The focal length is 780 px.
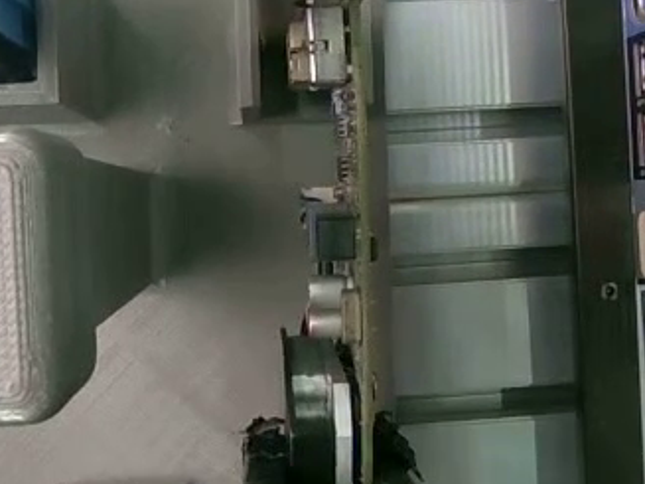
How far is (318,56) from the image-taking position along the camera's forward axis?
0.439ft

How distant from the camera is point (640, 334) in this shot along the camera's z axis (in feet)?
0.687

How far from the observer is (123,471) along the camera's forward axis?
0.212 m

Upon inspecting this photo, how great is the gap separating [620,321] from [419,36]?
94 mm

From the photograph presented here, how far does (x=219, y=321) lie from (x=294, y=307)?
0.021m

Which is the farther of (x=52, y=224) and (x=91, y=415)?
(x=91, y=415)

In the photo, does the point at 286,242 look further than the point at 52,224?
Yes

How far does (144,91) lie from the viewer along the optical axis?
0.208 meters

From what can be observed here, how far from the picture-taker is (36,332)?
71mm

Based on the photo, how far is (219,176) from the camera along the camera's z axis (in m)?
0.211

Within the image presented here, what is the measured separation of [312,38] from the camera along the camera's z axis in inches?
5.26

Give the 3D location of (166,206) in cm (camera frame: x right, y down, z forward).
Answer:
(-4.3, -1.0, 21.0)

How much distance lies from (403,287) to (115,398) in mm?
86

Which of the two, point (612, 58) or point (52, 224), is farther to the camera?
point (612, 58)

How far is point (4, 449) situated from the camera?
0.686 ft

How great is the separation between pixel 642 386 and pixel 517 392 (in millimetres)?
33

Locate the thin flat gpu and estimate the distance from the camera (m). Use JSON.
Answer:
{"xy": [340, 313], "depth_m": 0.148}

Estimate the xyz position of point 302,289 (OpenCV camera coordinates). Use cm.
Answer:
(-0.6, 1.3, 21.4)
